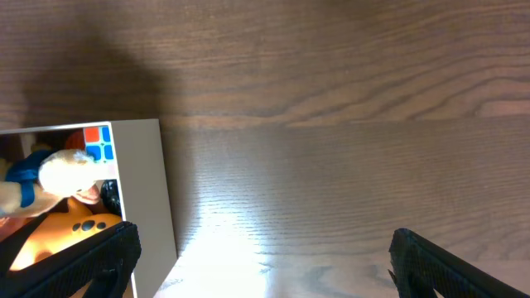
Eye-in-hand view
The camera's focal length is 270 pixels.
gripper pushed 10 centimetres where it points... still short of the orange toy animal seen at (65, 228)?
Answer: Yes
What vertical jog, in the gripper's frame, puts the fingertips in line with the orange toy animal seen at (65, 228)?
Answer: Down by 13.1 centimetres
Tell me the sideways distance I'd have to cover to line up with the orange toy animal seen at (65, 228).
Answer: Left by 21.8 centimetres
